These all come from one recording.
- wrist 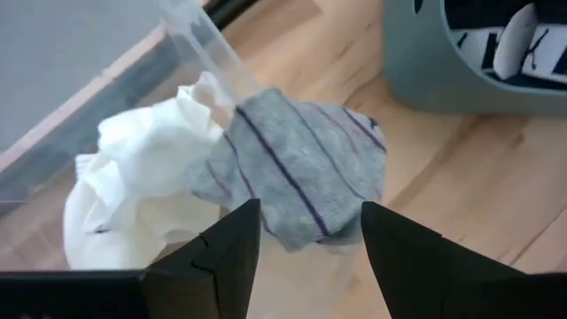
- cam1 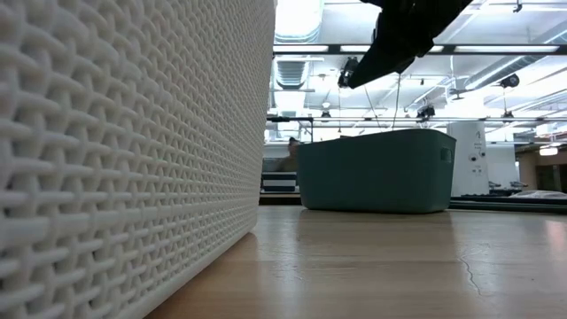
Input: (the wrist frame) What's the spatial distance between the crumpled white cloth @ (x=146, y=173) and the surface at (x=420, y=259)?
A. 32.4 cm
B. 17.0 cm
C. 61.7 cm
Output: B
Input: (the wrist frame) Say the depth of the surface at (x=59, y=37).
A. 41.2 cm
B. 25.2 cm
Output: B
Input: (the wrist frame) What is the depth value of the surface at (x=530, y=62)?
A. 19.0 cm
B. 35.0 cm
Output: A
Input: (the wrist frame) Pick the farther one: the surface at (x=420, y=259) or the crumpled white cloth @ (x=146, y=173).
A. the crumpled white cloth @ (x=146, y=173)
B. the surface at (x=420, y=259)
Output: A
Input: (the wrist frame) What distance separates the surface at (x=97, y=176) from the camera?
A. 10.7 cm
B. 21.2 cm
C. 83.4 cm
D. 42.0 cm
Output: B
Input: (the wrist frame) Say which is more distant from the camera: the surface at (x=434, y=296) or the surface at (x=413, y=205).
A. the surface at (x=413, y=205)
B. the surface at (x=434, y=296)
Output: A
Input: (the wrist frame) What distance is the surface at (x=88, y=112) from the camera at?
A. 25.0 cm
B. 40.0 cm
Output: A
